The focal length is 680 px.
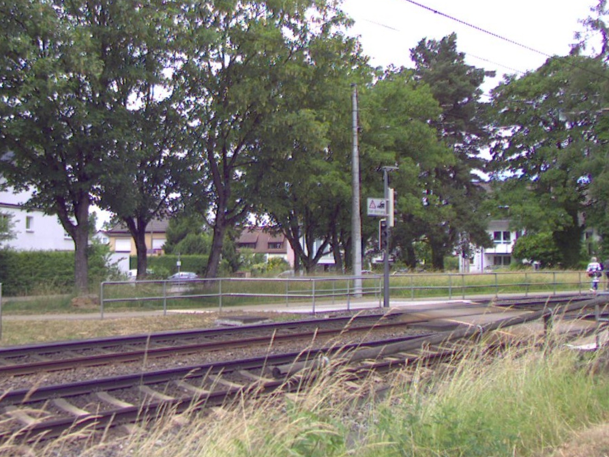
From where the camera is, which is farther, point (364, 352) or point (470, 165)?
point (470, 165)

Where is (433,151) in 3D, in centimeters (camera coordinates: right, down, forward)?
(738, -438, 4305)

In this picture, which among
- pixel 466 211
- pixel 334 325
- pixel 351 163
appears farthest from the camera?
pixel 466 211

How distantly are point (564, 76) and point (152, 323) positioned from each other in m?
42.3

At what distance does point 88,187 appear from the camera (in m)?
20.3

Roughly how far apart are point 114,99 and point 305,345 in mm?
13675

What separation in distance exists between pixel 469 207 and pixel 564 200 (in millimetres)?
6432

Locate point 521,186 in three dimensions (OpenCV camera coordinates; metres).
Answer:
(14.81, -2.81, 52.18)

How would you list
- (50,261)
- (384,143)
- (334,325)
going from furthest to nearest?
1. (50,261)
2. (384,143)
3. (334,325)

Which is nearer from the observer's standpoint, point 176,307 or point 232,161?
point 176,307

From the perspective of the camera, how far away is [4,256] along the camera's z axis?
37.0 metres

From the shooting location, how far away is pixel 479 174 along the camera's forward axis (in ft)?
177

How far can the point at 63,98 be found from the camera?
60.6 ft

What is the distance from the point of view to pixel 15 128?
61.2ft

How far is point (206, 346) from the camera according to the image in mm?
12443

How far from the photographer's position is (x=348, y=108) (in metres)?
29.1

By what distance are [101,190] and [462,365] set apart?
48.7ft

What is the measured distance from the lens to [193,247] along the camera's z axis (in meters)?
73.8

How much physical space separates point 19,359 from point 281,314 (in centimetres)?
855

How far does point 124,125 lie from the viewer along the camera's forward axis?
2130 cm

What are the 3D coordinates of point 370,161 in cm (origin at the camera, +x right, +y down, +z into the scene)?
(334, -342, 3791)

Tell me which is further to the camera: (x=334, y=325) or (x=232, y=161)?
(x=232, y=161)

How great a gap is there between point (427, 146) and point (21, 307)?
96.4ft
